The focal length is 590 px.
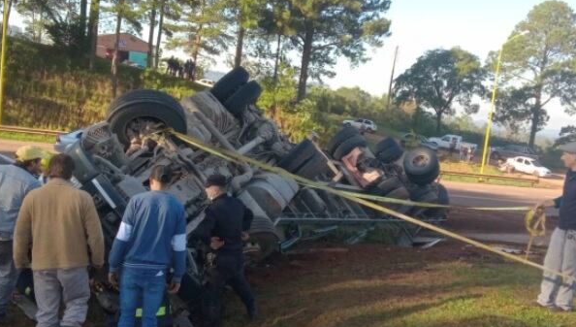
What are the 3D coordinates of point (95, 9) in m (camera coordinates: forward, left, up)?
(30.70, 9.93, 7.96)

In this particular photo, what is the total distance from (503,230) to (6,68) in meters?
26.0

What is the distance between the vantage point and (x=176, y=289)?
475cm

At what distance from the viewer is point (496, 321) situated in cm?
471

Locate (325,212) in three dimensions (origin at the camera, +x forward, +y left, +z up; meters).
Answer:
(8.23, -0.52, -0.68)

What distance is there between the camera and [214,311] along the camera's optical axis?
206 inches

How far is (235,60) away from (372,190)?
31253 mm

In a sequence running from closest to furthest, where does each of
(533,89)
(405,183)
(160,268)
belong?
(160,268) → (405,183) → (533,89)

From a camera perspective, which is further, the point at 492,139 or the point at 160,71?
the point at 492,139

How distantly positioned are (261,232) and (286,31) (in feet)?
105

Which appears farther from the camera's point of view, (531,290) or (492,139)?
(492,139)

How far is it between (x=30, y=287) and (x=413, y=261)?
4.80 metres

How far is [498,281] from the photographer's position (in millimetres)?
6563

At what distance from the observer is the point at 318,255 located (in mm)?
8176

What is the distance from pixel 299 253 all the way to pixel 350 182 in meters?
1.82

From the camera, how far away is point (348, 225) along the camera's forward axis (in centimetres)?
881

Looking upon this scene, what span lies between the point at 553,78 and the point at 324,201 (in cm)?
4755

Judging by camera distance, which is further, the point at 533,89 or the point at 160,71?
the point at 533,89

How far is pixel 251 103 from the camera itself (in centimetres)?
851

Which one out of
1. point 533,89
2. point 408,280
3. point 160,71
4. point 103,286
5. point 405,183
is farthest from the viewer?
point 533,89

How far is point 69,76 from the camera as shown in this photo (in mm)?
31833

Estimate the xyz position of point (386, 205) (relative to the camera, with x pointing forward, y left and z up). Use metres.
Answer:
(9.44, -1.58, -0.67)

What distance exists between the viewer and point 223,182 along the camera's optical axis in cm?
536
